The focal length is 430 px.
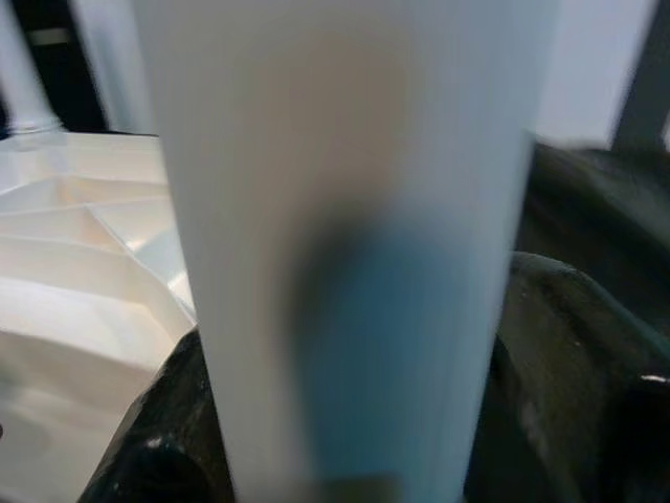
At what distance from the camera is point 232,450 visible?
62mm

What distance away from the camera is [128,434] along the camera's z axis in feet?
0.189

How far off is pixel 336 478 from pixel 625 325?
0.046 m

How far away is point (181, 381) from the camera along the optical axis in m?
0.062

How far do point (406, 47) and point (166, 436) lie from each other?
5.9 centimetres

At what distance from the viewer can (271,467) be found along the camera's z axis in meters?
0.061

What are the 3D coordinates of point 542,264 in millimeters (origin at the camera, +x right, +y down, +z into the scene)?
(35, 3, 71)

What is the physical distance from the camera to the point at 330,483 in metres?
0.061

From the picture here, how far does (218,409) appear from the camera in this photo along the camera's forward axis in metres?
0.063

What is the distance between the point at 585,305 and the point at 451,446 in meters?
0.029

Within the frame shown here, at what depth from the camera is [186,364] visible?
0.211 ft

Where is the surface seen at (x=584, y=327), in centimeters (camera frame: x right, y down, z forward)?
(3.6, 1.2, 6.0)

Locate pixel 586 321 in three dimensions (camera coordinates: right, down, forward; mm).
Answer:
(36, 11, 60)

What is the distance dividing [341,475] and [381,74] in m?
0.055

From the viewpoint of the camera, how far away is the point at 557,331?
63mm

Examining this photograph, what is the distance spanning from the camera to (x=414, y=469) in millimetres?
61
